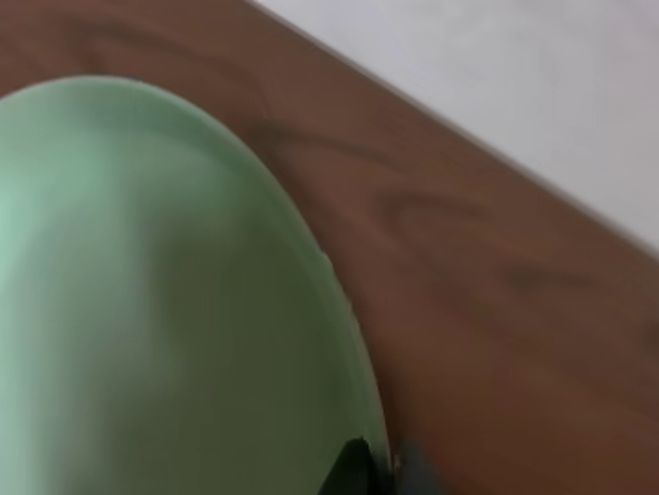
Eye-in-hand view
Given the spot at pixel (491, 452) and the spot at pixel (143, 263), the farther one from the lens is the spot at pixel (491, 452).
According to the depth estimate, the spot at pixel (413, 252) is three hundred seventy-seven millimetres from the camera.
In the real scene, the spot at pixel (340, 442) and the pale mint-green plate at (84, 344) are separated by seventy-two millimetres, point to point.
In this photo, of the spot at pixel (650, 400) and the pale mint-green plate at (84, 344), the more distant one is the spot at pixel (650, 400).
